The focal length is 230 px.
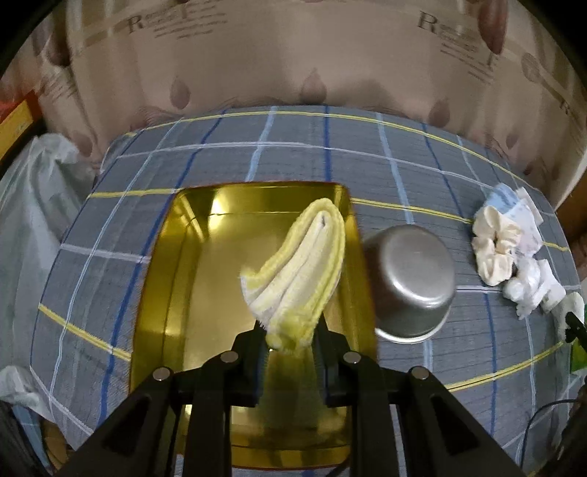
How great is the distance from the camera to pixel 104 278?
0.672 ft

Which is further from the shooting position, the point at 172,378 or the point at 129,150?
the point at 129,150

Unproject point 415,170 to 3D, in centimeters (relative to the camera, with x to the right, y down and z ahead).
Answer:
(20.1, -13.1, 30.1)

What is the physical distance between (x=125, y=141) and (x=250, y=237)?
44.1 cm

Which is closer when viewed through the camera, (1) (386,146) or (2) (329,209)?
(2) (329,209)

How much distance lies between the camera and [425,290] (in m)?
0.161

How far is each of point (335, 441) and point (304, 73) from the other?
1.693 ft

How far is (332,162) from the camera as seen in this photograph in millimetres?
298

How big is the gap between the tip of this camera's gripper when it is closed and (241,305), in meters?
0.081

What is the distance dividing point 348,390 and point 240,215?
21.4 cm

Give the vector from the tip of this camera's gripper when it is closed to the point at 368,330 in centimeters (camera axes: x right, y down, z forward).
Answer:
(5.5, 1.9, 1.1)

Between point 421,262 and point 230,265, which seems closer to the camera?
point 421,262

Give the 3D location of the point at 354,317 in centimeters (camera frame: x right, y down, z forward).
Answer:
(5.2, 5.2, 17.1)

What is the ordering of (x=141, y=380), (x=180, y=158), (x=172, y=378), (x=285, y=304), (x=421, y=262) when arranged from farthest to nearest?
(x=180, y=158)
(x=421, y=262)
(x=141, y=380)
(x=285, y=304)
(x=172, y=378)

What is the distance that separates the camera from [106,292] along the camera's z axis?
0.196 meters

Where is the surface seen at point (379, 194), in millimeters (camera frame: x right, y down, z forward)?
(116, -76, 270)

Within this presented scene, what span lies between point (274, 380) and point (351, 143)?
345mm

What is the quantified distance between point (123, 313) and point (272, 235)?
0.606 feet

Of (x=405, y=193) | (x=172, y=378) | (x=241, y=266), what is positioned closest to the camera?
(x=172, y=378)

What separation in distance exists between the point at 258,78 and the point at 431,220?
0.385m

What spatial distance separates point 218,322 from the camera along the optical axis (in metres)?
0.188

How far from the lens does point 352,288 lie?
18.1cm

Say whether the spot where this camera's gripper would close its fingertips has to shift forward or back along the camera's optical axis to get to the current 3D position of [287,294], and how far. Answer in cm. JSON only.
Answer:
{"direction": "back", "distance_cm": 3.9}

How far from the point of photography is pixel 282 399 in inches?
6.14

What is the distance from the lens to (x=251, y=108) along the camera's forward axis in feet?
1.254

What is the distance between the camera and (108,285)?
20.1 cm

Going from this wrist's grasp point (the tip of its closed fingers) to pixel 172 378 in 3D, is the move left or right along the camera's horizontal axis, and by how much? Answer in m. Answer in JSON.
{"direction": "left", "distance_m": 0.041}
